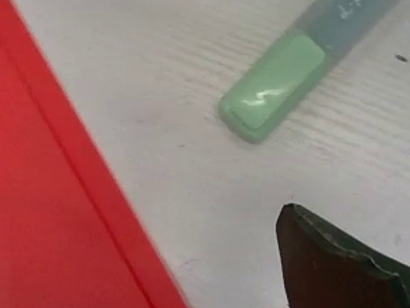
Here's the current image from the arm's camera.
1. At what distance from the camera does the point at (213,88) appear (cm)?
23.4 centimetres
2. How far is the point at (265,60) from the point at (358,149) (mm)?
53 millimetres
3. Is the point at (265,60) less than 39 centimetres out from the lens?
yes
